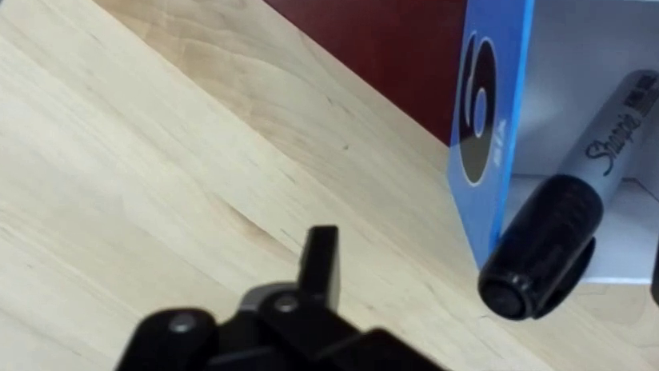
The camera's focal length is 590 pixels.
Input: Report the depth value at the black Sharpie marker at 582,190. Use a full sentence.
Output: The z-distance from the camera to the black Sharpie marker at 582,190 is 177 mm.
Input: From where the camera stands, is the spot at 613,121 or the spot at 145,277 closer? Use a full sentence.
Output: Of the spot at 613,121 and the spot at 145,277, the shallower in depth is the spot at 613,121.
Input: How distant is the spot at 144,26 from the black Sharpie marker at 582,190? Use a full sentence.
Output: Measured in 3D, the distance from the black Sharpie marker at 582,190 to the spot at 144,26 is 214 mm.
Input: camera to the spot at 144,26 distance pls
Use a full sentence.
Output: Along the camera's viewing axis, the spot at 144,26 is 289 mm out.
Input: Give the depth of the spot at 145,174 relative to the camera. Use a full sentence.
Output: The camera sees the spot at 145,174 at a depth of 317 mm.
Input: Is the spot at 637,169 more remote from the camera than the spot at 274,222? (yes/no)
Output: No
